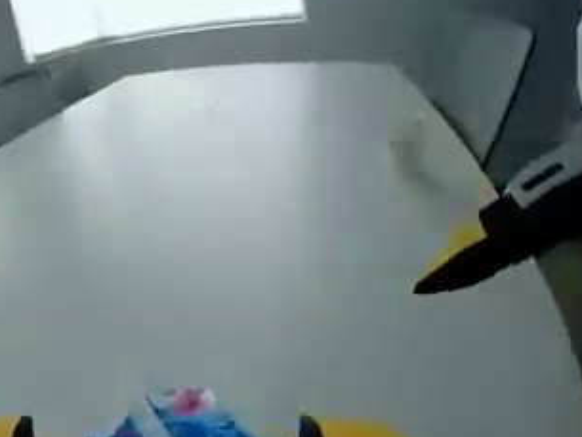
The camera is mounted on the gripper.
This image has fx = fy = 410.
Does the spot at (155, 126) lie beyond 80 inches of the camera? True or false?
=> false
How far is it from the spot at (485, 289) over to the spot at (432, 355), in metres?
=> roughly 0.118 metres
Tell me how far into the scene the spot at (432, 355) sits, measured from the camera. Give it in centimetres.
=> Close to 33.8 centimetres.
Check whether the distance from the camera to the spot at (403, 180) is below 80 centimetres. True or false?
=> true
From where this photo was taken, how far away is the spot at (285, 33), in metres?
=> Depth: 1.797 metres.
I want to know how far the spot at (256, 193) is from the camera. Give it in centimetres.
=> Roughly 59.5 centimetres from the viewpoint.
